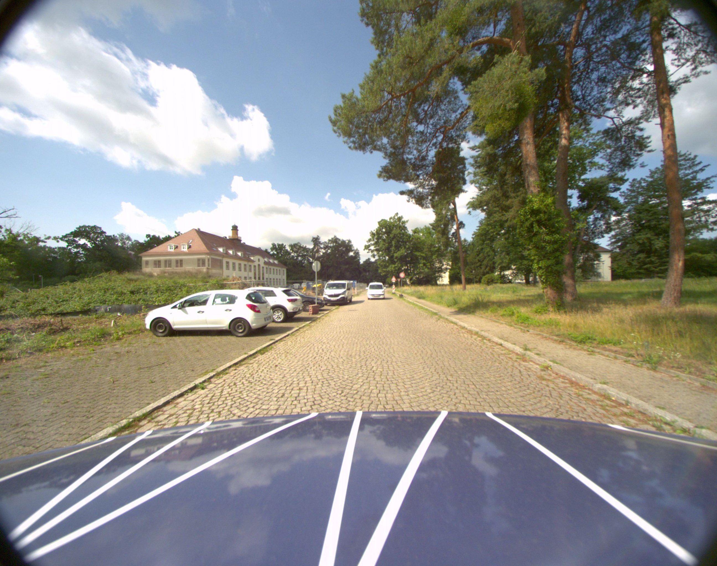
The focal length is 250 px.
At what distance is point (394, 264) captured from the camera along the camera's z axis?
5776 centimetres

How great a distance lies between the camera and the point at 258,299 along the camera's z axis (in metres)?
9.02

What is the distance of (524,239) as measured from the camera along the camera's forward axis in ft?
31.4

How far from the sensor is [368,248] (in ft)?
197

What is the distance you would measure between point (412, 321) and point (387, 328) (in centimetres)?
220

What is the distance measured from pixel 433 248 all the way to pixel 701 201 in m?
58.5

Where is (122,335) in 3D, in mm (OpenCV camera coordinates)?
(-7608, 1602, 8065)

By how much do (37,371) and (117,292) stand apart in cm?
1558

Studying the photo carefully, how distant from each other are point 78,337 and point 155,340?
7.42 feet

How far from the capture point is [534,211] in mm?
8873

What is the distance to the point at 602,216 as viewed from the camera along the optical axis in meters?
41.5

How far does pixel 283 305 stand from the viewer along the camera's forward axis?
1081 centimetres

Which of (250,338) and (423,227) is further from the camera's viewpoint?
(423,227)

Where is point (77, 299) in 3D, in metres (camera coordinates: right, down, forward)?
(-20.03, 0.98, 17.86)

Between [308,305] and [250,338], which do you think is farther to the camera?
[308,305]

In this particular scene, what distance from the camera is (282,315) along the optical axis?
10.8m

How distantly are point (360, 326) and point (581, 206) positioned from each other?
167ft

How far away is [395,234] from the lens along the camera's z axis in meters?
54.8

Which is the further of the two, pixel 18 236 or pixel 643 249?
pixel 643 249

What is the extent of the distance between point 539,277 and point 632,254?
8583 cm

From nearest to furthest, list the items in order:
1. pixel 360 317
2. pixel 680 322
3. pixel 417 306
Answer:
pixel 680 322, pixel 360 317, pixel 417 306

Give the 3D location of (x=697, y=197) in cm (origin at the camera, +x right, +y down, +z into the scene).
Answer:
(7291, -1909, 5435)

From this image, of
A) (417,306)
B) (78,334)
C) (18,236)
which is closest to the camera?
(78,334)
